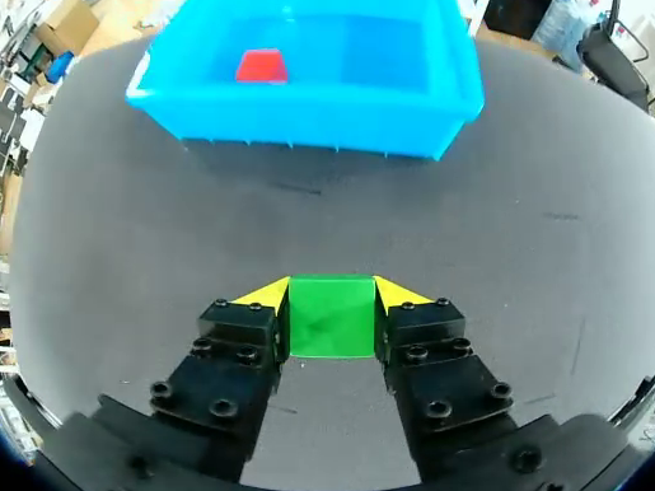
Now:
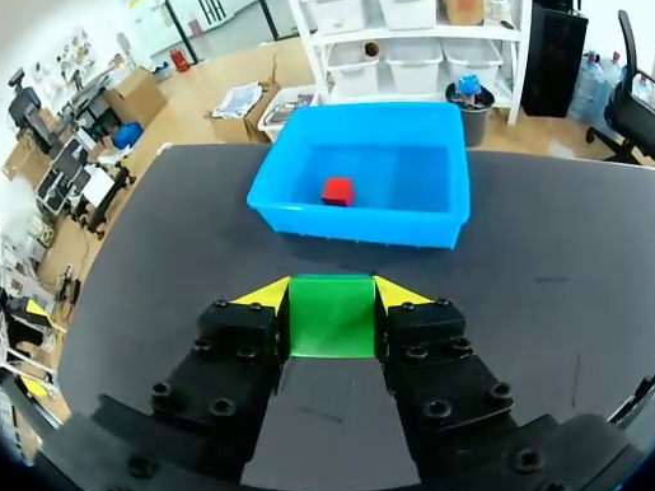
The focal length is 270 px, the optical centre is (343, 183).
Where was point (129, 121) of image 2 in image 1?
[61, 52]
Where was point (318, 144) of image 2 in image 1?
[242, 17]
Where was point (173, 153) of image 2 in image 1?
[79, 67]
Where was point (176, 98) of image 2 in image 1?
[108, 17]
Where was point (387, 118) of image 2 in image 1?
out of view
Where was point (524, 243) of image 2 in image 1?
[530, 160]
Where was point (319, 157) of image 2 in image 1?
[242, 32]
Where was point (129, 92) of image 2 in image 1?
[59, 21]
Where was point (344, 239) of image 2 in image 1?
[270, 140]
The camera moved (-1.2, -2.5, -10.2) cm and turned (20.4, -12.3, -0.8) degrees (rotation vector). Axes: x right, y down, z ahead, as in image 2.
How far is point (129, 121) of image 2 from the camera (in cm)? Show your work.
In image 1: (61, 52)
Lens distortion: too large to triangulate
Depth by eye ≈ 239.8 cm
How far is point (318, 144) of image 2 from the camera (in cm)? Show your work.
In image 1: (242, 17)
Lens distortion: too large to triangulate
Depth by eye ≈ 40.3 cm
